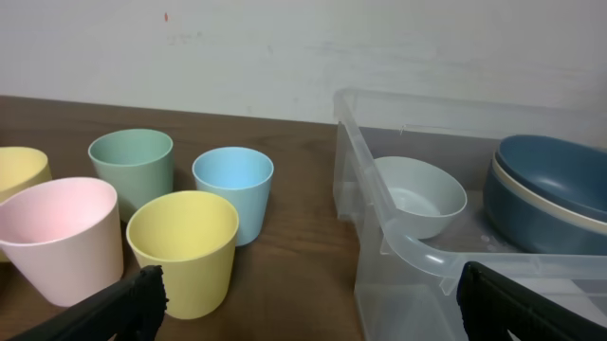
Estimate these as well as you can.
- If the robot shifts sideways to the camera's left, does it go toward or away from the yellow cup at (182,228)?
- toward
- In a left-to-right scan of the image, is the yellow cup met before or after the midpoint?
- before
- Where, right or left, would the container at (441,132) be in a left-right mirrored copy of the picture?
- left
